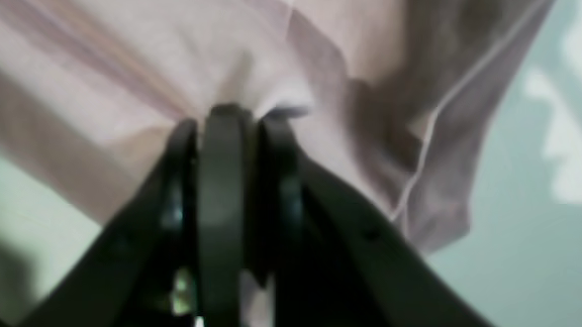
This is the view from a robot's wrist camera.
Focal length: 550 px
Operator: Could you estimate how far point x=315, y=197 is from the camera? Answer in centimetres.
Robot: Maybe 9.4 centimetres.
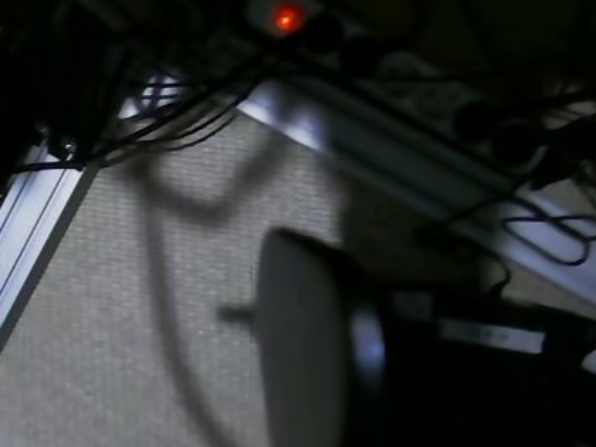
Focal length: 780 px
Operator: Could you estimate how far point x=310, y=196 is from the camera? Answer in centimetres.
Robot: Maybe 79.4 centimetres.
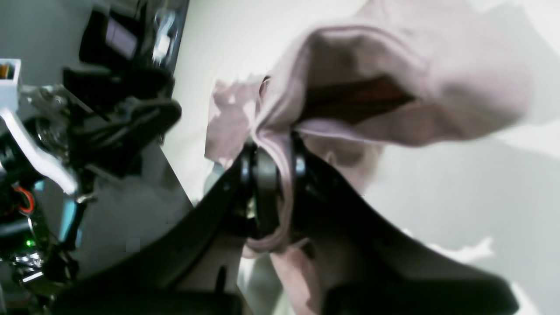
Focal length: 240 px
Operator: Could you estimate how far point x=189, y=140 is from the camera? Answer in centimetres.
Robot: Maybe 52.7 centimetres.
